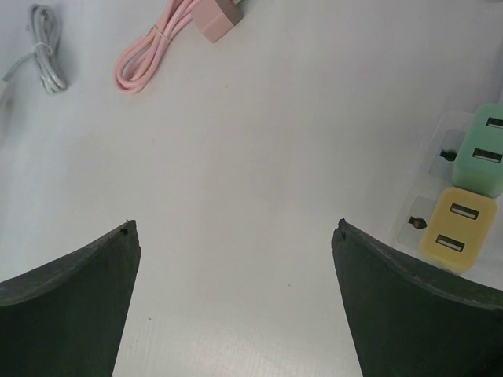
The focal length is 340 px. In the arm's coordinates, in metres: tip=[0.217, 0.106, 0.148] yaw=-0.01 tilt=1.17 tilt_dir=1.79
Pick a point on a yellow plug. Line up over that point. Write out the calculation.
Yellow plug: at (465, 211)
Spot straight below the gripper: (325, 243)
Error right in the picture ~ 0.093 m
Error up in the picture ~ 0.010 m
Picture right, in the arm's axes = (cos(yaw), sin(yaw)) = (cos(-0.01), sin(-0.01)) = (1.000, -0.010)
Picture up, in the arm's axes = (-sin(yaw), cos(yaw)) = (0.010, 1.000)
Move = error right * picture right + error up * picture up = 0.093 * (1.000, -0.010) + 0.010 * (0.010, 1.000) = (0.093, 0.009) m
Target = tip + move = (0.217, 0.106) + (0.093, 0.009) = (0.310, 0.115) m
Length of the move = sqrt(0.093**2 + 0.009**2) = 0.093 m
Lined up before moving (within 0.02 m)? 0.093 >= 0.02, so no
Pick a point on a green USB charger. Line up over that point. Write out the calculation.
Green USB charger: at (502, 126)
Spot straight below the gripper: (325, 243)
Error right in the picture ~ 0.115 m
Error up in the picture ~ 0.054 m
Picture right, in the arm's axes = (cos(yaw), sin(yaw)) = (cos(-0.01), sin(-0.01)) = (1.000, -0.010)
Picture up, in the arm's axes = (-sin(yaw), cos(yaw)) = (0.010, 1.000)
Move = error right * picture right + error up * picture up = 0.115 * (1.000, -0.010) + 0.054 * (0.010, 1.000) = (0.116, 0.053) m
Target = tip + move = (0.217, 0.106) + (0.116, 0.053) = (0.333, 0.159) m
Length of the move = sqrt(0.116**2 + 0.053**2) = 0.128 m
Lined up before moving (within 0.02 m)? 0.128 >= 0.02, so no
